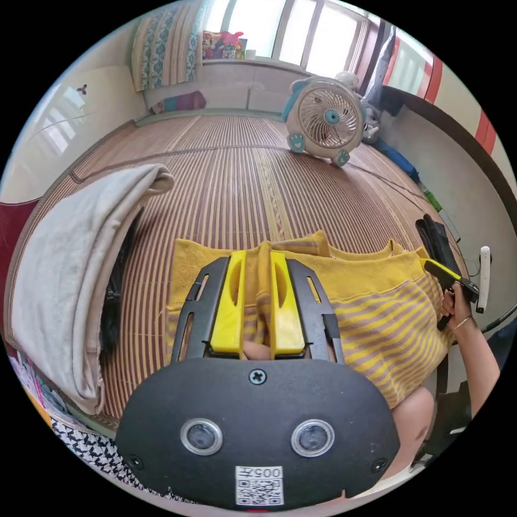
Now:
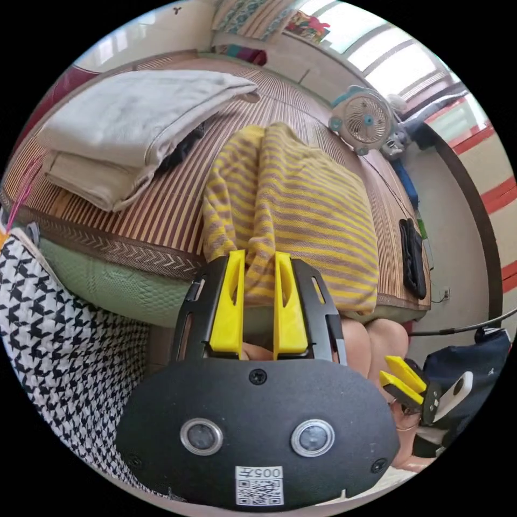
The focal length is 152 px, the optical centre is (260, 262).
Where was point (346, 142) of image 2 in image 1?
[320, 157]
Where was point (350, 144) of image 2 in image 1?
[325, 156]
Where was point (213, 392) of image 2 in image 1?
on the gripper
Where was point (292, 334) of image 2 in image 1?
moved
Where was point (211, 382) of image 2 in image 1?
on the gripper
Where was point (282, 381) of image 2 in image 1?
on the gripper
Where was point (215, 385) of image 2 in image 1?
on the gripper
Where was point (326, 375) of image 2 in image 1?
on the gripper
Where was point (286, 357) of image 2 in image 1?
on the gripper
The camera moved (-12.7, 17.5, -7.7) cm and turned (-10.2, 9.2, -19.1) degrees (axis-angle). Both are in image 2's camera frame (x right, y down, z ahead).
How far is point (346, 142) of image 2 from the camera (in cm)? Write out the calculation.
In image 1: (320, 157)
Lens distortion: too large to triangulate
Depth by eye ≈ 53.1 cm
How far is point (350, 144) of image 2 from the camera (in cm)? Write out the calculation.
In image 1: (325, 156)
Lens distortion: too large to triangulate
Depth by eye ≈ 51.2 cm
